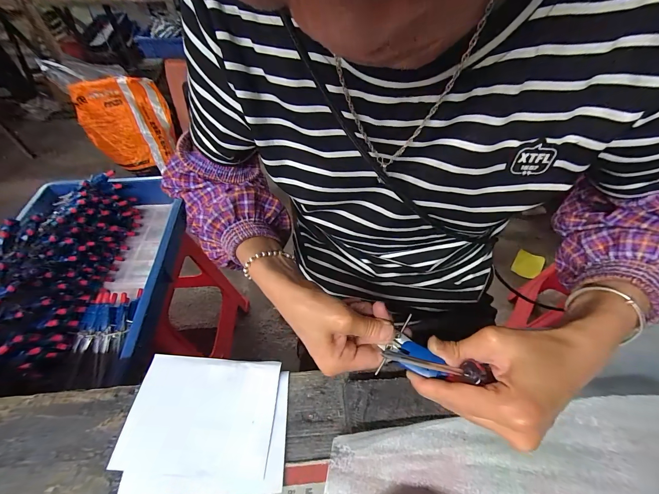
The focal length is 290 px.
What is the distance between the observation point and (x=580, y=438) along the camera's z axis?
0.755 feet

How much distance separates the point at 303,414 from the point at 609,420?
250mm

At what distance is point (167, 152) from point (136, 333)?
1.07 metres

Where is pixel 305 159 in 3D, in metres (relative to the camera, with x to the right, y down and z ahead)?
(-0.023, -0.083, 0.277)

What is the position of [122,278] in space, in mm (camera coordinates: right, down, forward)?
(-372, 57, 524)

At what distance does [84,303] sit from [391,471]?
0.50 m

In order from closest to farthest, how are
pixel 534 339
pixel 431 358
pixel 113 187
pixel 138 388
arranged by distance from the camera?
pixel 534 339 → pixel 431 358 → pixel 138 388 → pixel 113 187

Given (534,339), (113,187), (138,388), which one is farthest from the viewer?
(113,187)

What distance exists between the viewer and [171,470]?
24.2 centimetres

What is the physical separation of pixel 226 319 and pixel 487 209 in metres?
0.74

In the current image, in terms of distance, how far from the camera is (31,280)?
1.340 feet

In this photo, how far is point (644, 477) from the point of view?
212 mm

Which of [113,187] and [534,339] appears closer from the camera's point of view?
[534,339]

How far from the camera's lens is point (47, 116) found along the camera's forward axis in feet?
5.44

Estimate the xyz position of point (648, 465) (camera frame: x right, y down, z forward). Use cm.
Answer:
(23.8, 16.3, 21.7)

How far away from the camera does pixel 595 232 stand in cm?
27.4

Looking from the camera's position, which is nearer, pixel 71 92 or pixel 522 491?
pixel 522 491

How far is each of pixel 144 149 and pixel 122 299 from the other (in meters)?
1.05

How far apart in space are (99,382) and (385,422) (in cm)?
39.6

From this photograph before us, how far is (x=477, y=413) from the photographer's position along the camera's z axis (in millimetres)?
198

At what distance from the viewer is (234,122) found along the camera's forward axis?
0.27 metres

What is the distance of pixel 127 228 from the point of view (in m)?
0.58

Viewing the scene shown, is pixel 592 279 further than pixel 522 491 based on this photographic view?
Yes
